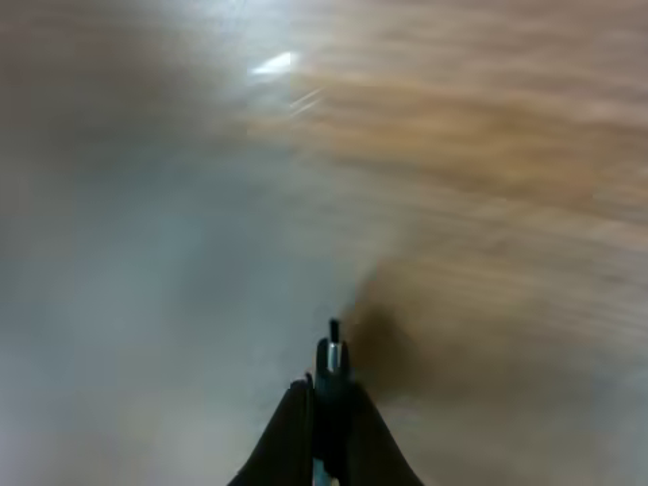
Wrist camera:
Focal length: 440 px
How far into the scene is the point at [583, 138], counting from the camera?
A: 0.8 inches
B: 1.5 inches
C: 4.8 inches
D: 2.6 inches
D
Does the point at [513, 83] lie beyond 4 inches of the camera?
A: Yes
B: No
B
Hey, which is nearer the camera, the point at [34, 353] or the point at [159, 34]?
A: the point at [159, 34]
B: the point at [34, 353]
A
